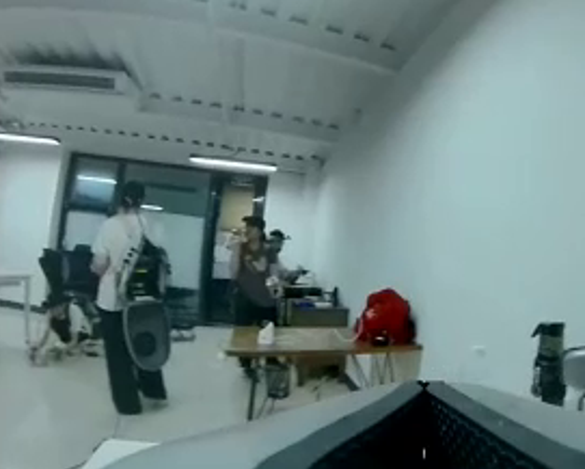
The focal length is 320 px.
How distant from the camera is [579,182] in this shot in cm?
73.4

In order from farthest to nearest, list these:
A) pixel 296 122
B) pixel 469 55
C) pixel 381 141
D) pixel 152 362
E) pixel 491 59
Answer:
pixel 296 122 > pixel 381 141 > pixel 152 362 > pixel 469 55 > pixel 491 59

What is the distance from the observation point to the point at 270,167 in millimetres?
4897

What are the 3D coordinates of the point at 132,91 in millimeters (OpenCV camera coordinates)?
(-1800, -1483, 3502)

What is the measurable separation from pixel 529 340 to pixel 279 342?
4.056 ft

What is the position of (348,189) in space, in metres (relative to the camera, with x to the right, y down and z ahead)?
(0.576, -0.484, 3.443)

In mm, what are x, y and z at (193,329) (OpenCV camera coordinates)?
(-1485, 1362, 4942)

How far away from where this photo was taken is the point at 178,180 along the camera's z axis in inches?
198.89

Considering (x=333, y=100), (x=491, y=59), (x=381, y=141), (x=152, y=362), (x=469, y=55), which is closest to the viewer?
(x=491, y=59)

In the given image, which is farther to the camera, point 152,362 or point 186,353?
point 186,353

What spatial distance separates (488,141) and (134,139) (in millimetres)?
5147

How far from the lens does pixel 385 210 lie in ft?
7.769

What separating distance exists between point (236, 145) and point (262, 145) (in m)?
0.423

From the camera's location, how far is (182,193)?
16.529ft

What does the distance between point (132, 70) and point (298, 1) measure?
2117mm

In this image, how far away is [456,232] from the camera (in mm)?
1416

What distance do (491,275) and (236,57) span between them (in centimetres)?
290.6

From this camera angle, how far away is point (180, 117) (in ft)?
13.352

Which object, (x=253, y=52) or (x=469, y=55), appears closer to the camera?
(x=469, y=55)

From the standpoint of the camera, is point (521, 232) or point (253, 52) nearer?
point (521, 232)

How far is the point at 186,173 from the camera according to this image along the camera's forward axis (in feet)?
16.623

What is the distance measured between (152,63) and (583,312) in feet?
12.972

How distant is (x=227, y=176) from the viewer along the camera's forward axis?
16.483 feet
